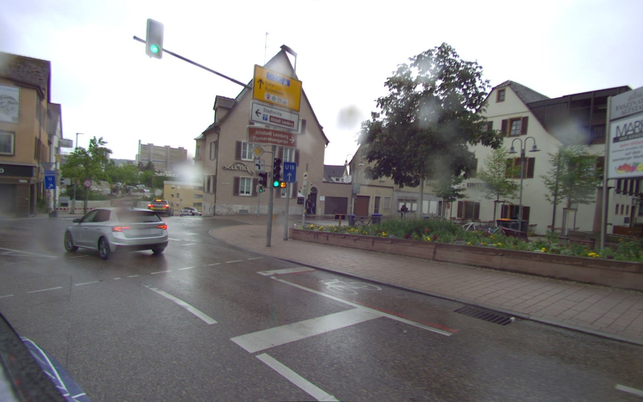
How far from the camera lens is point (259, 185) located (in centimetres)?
3193

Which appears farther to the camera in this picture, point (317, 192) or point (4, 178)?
point (317, 192)

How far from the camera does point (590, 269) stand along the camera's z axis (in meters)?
6.35

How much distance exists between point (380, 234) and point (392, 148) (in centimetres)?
335

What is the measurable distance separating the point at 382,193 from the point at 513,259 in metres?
32.5

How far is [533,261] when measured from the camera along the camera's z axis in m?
7.07

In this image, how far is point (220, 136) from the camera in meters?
29.9

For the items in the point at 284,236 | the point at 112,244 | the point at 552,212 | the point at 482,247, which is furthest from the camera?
the point at 552,212

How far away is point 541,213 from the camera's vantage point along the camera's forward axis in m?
22.2

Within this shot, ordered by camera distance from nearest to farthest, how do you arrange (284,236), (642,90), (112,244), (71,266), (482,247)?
(642,90) < (71,266) < (112,244) < (482,247) < (284,236)

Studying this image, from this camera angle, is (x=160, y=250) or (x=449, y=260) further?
(x=160, y=250)

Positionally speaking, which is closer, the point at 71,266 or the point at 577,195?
the point at 71,266

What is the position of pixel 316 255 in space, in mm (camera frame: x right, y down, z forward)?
(7, 1687, 10467)

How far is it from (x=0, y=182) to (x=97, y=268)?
71.5 ft

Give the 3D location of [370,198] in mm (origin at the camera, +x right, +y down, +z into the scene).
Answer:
(6204, -152, 38720)

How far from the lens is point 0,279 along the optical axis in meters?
6.86

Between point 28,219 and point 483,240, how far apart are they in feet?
94.0

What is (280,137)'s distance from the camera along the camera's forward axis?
496 inches

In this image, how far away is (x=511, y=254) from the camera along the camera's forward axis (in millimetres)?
7444

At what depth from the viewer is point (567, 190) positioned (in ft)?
60.0

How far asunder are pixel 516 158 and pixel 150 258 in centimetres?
2270

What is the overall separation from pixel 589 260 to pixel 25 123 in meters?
31.0

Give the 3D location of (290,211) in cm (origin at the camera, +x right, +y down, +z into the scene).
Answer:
(-259, 117, 3362)
